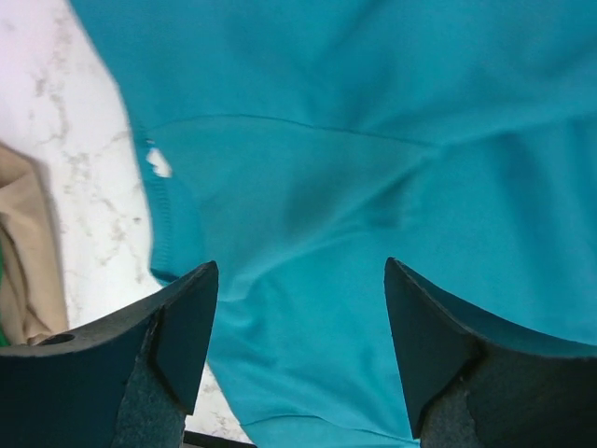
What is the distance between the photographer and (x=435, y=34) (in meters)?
0.174

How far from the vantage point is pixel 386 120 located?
0.177m

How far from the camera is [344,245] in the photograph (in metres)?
0.223

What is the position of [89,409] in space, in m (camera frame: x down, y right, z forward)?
(0.031, -0.036, 0.061)

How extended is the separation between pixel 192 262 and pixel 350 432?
16.6 centimetres

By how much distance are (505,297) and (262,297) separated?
0.490ft

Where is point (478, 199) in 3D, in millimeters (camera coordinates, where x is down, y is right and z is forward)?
(-14, 94, 197)

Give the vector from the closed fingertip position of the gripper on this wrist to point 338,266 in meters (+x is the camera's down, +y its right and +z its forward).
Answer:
(0.007, 0.023, 0.079)

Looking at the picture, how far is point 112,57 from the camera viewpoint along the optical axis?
0.193 metres

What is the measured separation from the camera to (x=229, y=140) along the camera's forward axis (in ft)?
0.682

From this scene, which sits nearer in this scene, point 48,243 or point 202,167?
point 202,167

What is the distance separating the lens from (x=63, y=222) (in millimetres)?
271

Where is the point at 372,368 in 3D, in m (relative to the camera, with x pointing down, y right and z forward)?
(0.095, 0.046, 0.244)

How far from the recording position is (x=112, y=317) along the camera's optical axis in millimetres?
90

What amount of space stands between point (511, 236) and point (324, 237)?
10.3 centimetres

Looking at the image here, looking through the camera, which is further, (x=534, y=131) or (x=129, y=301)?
(x=129, y=301)

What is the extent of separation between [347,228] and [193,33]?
0.442 ft

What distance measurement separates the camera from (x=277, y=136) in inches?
7.91

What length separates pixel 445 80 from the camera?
0.174 metres

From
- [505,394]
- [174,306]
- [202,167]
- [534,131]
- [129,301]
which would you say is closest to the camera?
[505,394]

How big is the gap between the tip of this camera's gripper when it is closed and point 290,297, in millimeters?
98

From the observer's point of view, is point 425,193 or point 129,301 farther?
point 129,301

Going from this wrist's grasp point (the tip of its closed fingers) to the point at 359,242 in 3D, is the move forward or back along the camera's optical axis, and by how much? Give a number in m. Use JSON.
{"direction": "forward", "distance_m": 0.070}

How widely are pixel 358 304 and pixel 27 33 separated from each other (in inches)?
10.80

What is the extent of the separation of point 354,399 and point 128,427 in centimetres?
20.6

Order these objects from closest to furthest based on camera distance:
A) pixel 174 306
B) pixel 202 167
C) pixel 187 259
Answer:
pixel 174 306, pixel 202 167, pixel 187 259

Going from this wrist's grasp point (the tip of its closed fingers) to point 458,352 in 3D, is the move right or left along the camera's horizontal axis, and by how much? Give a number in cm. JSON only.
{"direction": "right", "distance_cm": 3.5}
